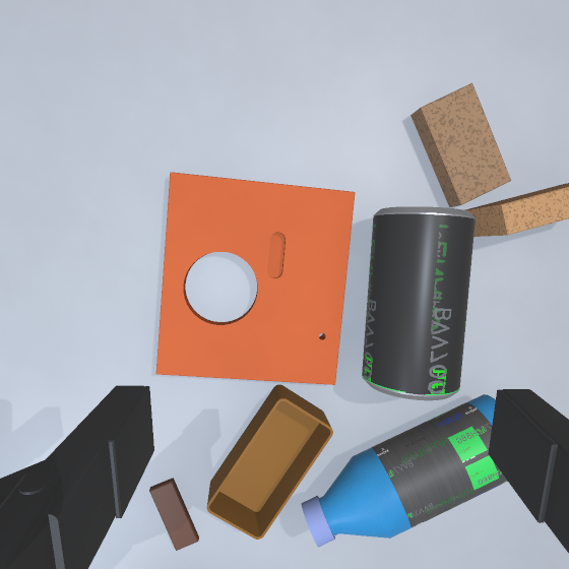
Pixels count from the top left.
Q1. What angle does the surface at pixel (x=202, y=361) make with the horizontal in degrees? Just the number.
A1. 0

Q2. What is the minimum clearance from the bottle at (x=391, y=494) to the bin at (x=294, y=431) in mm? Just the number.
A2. 12

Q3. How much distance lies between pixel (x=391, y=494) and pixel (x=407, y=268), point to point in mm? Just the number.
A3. 150

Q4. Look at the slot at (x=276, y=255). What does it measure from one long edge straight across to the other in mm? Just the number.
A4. 11

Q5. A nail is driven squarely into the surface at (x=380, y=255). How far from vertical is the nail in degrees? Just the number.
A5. 72

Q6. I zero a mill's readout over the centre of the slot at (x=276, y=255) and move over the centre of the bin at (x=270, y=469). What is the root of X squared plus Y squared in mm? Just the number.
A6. 149

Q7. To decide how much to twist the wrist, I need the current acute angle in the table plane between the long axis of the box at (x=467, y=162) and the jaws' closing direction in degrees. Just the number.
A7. 64

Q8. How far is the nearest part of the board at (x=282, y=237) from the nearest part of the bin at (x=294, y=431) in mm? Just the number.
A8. 6

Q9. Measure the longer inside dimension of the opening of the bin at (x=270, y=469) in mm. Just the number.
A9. 92

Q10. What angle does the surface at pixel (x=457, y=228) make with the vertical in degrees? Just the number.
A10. 73

